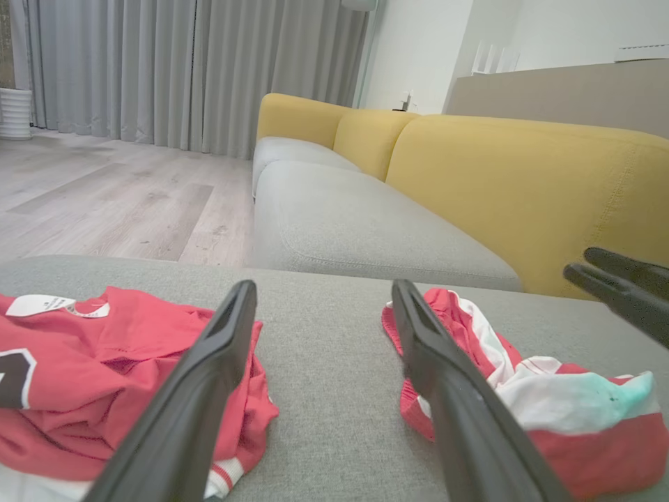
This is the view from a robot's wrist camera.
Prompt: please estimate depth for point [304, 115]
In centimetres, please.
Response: Somewhere near 270.1 cm.

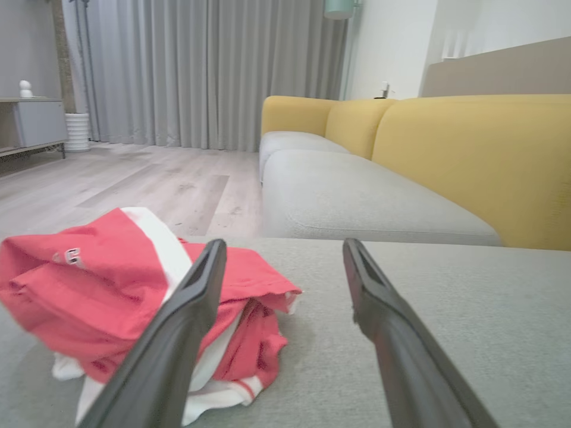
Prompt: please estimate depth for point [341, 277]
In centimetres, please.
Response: Somewhere near 35.7 cm.

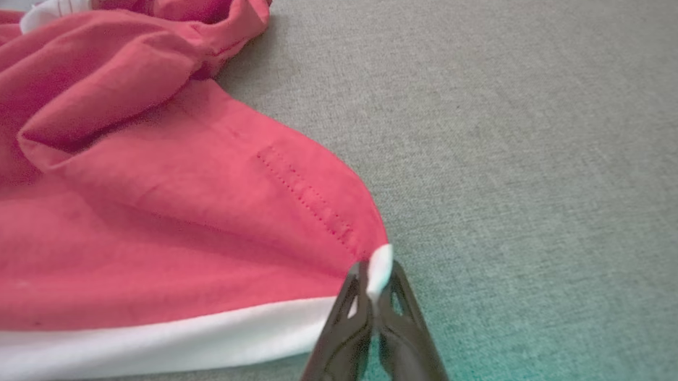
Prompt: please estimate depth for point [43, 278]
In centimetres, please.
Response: Somewhere near 11.5 cm.

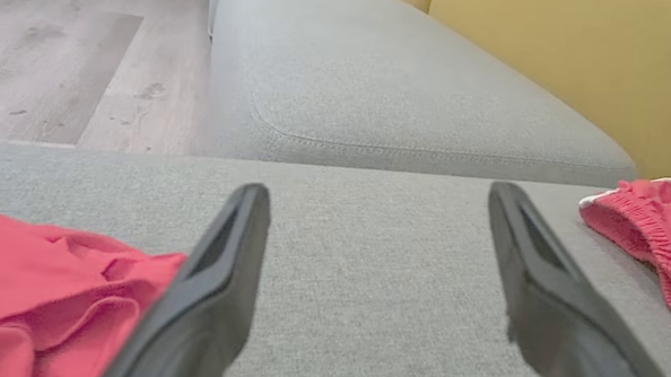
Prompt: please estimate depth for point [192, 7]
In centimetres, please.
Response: Somewhere near 250.9 cm.

